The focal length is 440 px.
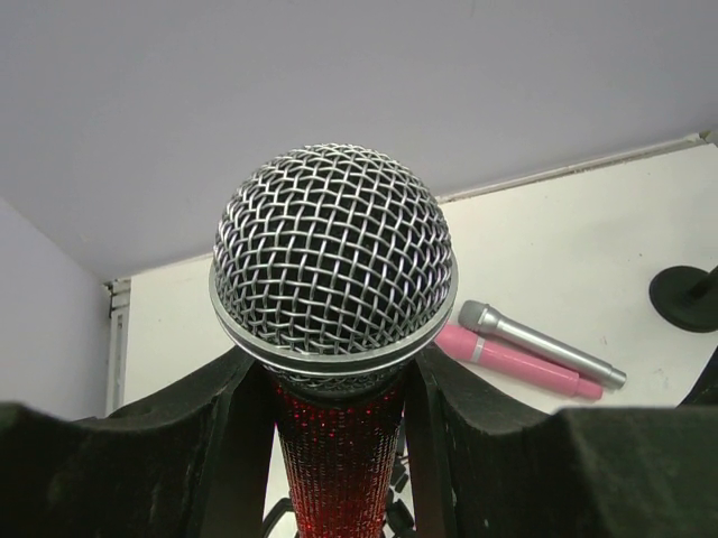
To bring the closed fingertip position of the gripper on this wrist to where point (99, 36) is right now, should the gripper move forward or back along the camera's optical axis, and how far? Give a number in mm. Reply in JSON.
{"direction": "forward", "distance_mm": 313}

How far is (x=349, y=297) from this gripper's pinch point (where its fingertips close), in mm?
67

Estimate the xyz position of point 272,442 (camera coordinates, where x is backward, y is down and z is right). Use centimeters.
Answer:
(-12.8, 4.9, -2.6)

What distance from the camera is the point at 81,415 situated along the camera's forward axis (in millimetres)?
630

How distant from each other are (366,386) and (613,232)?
0.770 m

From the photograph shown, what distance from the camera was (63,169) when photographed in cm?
58.0

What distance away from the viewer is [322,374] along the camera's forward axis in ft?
0.284

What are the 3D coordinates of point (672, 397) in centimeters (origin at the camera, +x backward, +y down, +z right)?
(-58.9, 16.7, 42.1)

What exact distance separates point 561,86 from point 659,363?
0.436 m

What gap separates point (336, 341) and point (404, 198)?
3.3cm

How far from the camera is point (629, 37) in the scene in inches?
24.83

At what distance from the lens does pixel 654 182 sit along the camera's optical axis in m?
0.787

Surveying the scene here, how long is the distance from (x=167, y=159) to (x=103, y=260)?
9.92 inches

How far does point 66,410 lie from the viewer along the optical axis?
0.605 meters

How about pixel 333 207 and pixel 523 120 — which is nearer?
pixel 333 207

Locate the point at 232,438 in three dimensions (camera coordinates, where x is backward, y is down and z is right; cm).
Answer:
(-8.9, 3.4, -2.6)

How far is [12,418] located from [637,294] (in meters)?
0.782

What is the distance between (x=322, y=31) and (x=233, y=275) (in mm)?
517

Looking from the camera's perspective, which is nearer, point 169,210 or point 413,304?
point 413,304

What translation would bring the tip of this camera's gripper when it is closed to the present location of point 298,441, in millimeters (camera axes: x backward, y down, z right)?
(27, 28, -11)

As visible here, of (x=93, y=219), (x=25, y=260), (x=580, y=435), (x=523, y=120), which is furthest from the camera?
(x=523, y=120)

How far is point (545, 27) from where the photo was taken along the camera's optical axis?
584 mm

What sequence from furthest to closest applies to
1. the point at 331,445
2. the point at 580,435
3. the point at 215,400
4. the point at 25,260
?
the point at 25,260 > the point at 331,445 > the point at 215,400 > the point at 580,435

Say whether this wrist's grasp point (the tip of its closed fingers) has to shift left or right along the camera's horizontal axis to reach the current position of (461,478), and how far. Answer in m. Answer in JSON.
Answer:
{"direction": "right", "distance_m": 0.021}

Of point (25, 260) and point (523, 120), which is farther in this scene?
point (523, 120)

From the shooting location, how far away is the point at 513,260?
2.370ft

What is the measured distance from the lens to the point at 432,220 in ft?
0.311
